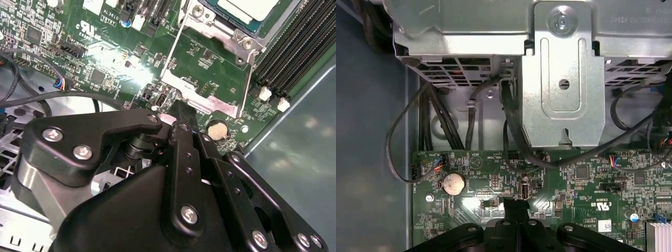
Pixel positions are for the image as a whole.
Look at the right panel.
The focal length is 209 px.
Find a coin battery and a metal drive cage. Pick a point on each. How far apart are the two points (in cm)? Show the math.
Coin battery: at (452, 183), depth ≈ 19.2 cm
Metal drive cage: at (561, 78), depth ≈ 11.9 cm
Offset in the image plane ≈ 11.3 cm
Depth offset = 19.2 − 11.9 = 7.3 cm
Distance = √(offset in the image plane² + depth offset²) = √(11.3² + 7.3²) = 13.5 cm
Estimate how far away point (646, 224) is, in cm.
20.2
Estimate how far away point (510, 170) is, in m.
0.20
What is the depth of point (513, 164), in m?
0.20
